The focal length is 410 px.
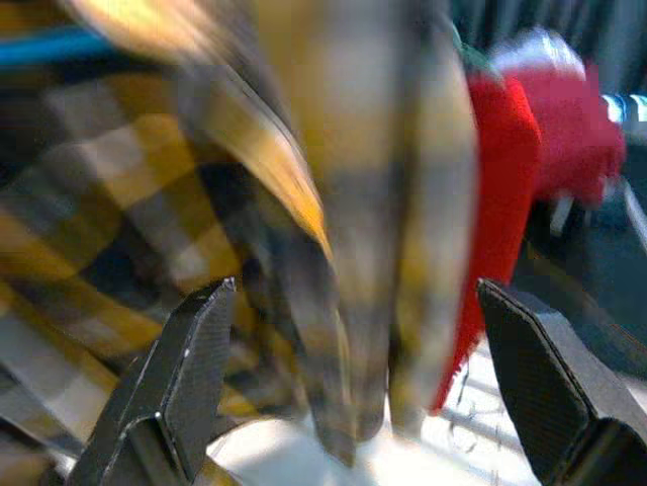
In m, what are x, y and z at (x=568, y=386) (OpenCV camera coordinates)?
(0.043, 0.026, 0.072)

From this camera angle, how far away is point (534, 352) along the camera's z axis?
0.085 metres

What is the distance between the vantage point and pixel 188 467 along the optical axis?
7.3 cm

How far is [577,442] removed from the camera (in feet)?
0.234

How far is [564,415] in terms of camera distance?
0.073m

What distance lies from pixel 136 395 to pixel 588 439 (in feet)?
0.257

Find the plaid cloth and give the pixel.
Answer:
(334, 233)

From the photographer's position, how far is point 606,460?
69 millimetres

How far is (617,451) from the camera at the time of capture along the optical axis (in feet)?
0.220

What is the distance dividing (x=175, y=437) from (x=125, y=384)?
13 millimetres

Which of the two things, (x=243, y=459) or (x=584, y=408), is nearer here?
(x=584, y=408)

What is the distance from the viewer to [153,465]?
0.228ft

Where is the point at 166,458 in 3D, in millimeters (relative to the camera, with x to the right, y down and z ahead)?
(-28, 38, 70)

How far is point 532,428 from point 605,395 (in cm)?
2.2

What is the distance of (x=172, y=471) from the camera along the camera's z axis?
2.91 inches

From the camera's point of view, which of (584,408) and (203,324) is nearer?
(584,408)

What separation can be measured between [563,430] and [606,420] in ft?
0.039

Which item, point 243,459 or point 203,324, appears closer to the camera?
point 203,324
